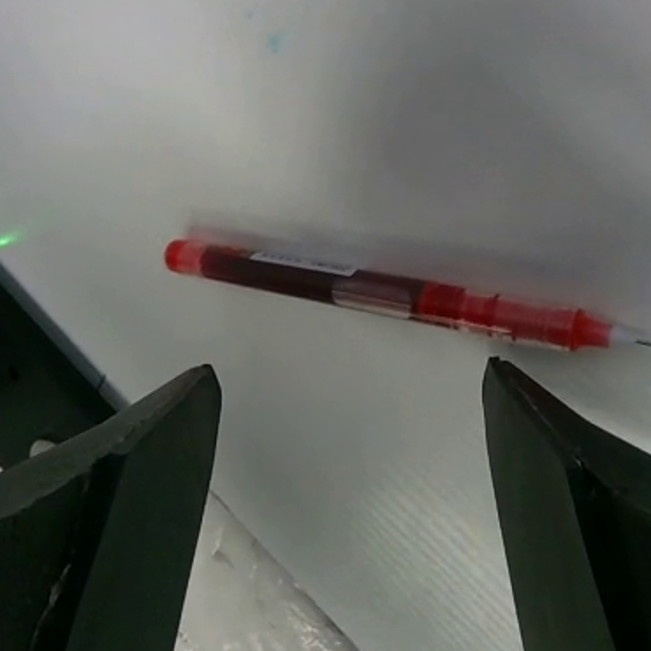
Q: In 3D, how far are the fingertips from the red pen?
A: 2.3 cm
